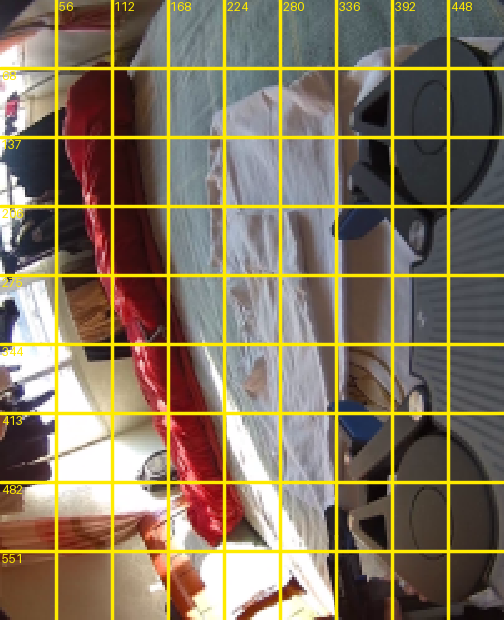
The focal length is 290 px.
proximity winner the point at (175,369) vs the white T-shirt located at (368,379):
the white T-shirt located at (368,379)
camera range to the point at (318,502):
332 mm
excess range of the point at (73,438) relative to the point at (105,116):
1592 mm
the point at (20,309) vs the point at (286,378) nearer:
the point at (286,378)
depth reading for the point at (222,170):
268 mm
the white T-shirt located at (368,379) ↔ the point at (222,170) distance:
242 mm
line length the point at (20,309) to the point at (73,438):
1262 mm
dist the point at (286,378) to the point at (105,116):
699 mm
